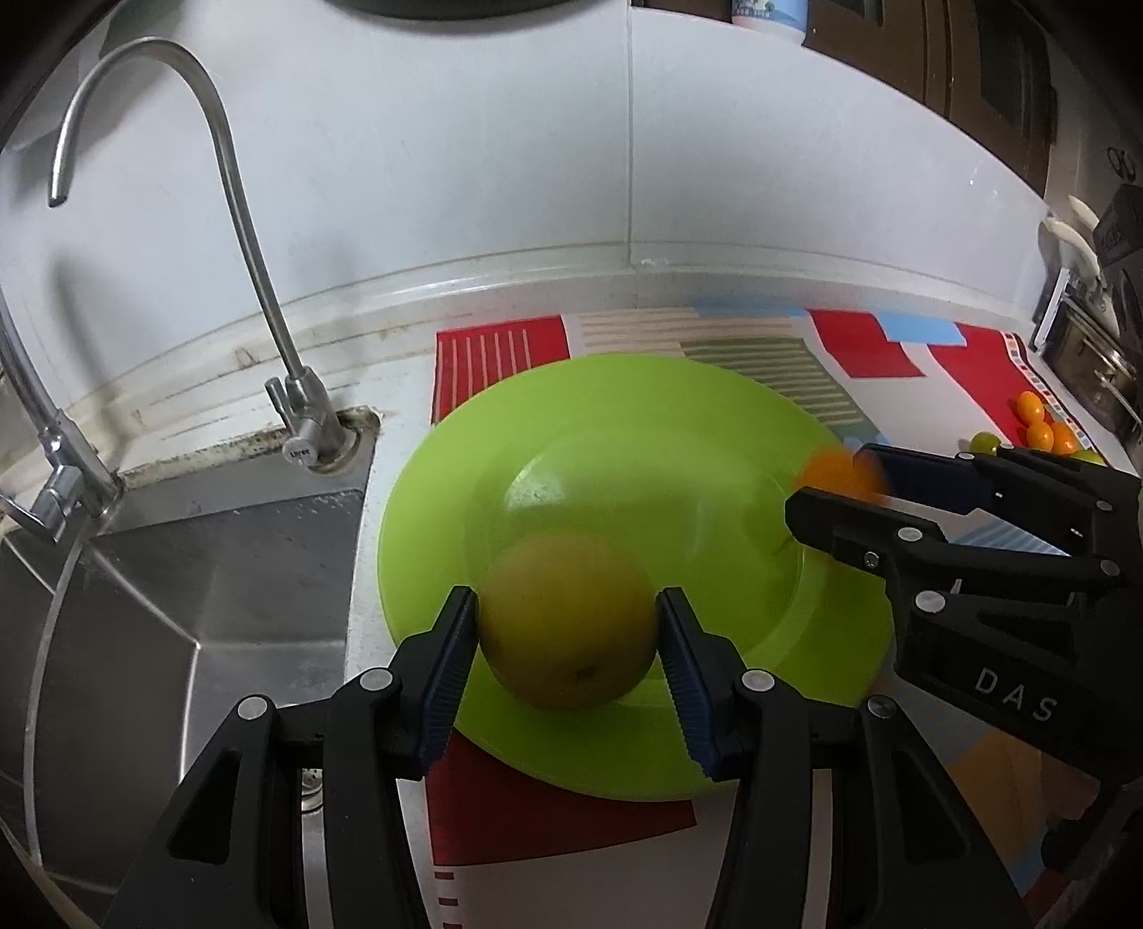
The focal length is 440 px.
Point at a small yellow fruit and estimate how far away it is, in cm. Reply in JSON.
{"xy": [569, 620], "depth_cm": 9.1}
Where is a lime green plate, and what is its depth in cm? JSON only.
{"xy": [680, 459], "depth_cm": 21.0}
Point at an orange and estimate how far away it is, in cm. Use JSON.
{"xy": [839, 472], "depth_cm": 15.0}
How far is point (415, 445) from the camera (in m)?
0.237
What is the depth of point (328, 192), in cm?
21.2
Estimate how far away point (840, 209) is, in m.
0.267
